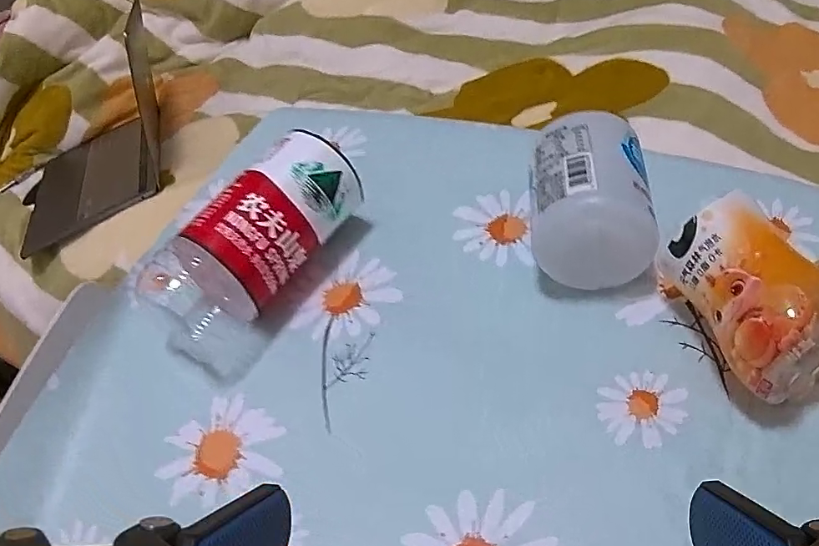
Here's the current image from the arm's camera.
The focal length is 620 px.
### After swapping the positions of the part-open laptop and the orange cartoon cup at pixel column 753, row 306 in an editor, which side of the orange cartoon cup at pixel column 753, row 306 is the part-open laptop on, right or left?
right

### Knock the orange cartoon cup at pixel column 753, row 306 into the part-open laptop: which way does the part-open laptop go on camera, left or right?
left

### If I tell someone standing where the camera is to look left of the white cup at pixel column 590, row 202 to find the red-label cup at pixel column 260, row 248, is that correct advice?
yes

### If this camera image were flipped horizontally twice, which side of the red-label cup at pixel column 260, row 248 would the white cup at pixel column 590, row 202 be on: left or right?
right

